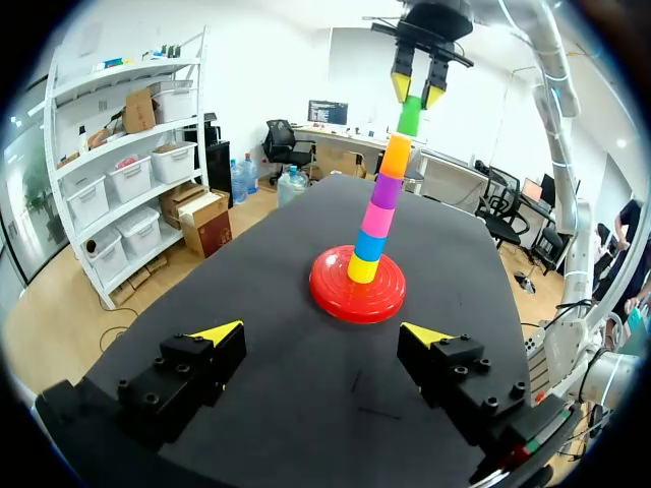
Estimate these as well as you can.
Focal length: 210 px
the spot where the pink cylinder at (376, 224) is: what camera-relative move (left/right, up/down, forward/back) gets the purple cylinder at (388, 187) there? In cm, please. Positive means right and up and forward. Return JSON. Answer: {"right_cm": -1, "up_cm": -5, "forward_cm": 3}
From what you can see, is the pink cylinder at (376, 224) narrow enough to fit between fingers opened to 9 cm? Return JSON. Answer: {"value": true}
